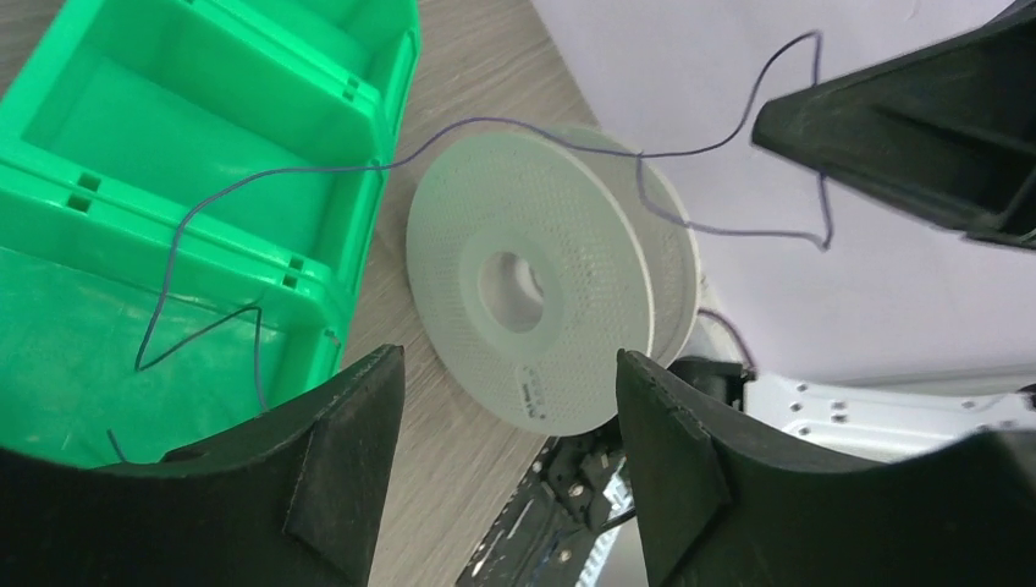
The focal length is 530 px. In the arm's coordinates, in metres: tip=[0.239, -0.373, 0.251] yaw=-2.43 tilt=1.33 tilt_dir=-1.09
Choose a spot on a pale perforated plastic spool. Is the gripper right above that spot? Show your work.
Pale perforated plastic spool: pixel (508, 198)
Spot straight below the gripper: (245, 431)
Offset right in the picture ≈ 0.084 m
Offset up in the picture ≈ 0.130 m
Picture right, in the arm's axes = (cos(yaw), sin(yaw)) = (cos(-2.43), sin(-2.43)) = (-0.757, -0.653)
Picture up, in the arm's axes = (-sin(yaw), cos(yaw)) = (0.653, -0.757)
Move = offset right · picture right + offset up · picture up = 0.084 · (-0.757, -0.653) + 0.130 · (0.653, -0.757) = (0.021, -0.153) m
New position = tip + move = (0.239, -0.373) + (0.021, -0.153) = (0.260, -0.526) m
Length of the move = √(0.021² + (-0.153)²) = 0.154 m
Lined up (within 0.02 m)? 0.154 ≥ 0.02, so no
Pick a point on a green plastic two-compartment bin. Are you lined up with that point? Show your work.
Green plastic two-compartment bin: pixel (174, 97)
Spot straight below the gripper: (245, 431)
Offset right in the picture ≈ -0.078 m
Offset up in the picture ≈ 0.190 m
Picture right, in the arm's axes = (cos(yaw), sin(yaw)) = (cos(-2.43), sin(-2.43)) = (-0.757, -0.653)
Picture up, in the arm's axes = (-sin(yaw), cos(yaw)) = (0.653, -0.757)
Move = offset right · picture right + offset up · picture up = -0.078 · (-0.757, -0.653) + 0.190 · (0.653, -0.757) = (0.183, -0.093) m
New position = tip + move = (0.239, -0.373) + (0.183, -0.093) = (0.422, -0.466) m
Length of the move = √(0.183² + (-0.093)²) = 0.205 m
Lined up (within 0.02 m)? 0.205 ≥ 0.02, so no
